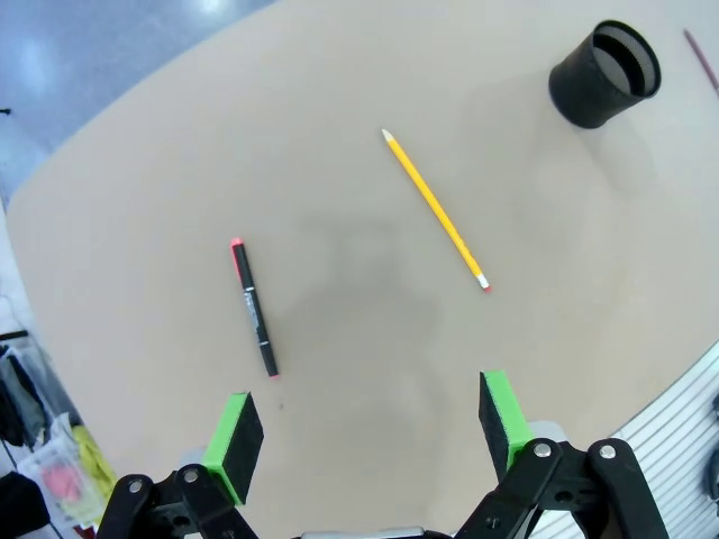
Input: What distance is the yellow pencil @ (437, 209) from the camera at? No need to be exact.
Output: about 15 inches
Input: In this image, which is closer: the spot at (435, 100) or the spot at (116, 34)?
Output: the spot at (435, 100)
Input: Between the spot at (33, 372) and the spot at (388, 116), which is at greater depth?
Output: the spot at (33, 372)
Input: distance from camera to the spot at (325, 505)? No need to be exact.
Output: about 15 inches
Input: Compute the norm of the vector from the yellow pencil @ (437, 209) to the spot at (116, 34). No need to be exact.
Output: about 69 inches
